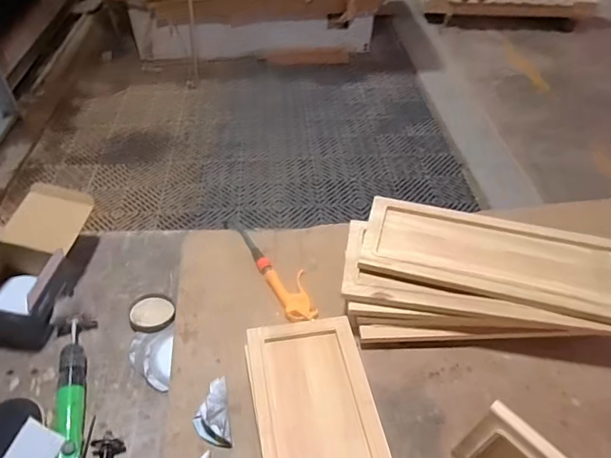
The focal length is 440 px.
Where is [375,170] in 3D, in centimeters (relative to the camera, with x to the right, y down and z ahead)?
(40.5, -33.8, 258.5)

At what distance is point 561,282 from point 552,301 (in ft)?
0.124

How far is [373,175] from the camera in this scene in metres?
2.556

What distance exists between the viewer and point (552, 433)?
0.724 meters

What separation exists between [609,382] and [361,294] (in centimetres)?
44.6

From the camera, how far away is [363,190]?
7.944 ft

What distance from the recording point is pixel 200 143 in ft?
8.695

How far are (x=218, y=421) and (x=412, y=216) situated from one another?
0.503 metres

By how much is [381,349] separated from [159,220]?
1634 mm

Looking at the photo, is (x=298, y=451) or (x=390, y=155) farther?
(x=390, y=155)

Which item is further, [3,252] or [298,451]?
[3,252]

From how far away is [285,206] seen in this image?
2.261 metres

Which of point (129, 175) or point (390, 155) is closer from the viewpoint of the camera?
point (129, 175)

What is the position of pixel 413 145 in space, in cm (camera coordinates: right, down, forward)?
(67.6, -52.7, 281.2)

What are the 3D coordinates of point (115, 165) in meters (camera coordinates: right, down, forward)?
(-1.085, -0.365, 2.471)

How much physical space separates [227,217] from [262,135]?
2.504ft

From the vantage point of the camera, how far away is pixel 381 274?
2.577ft

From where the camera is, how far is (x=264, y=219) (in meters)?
2.213

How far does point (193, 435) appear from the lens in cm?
68.5

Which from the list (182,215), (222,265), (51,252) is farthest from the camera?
(182,215)

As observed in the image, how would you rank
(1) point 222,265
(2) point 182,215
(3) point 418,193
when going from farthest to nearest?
(3) point 418,193 → (2) point 182,215 → (1) point 222,265

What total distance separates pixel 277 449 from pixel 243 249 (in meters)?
0.437

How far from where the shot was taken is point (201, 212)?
2235mm
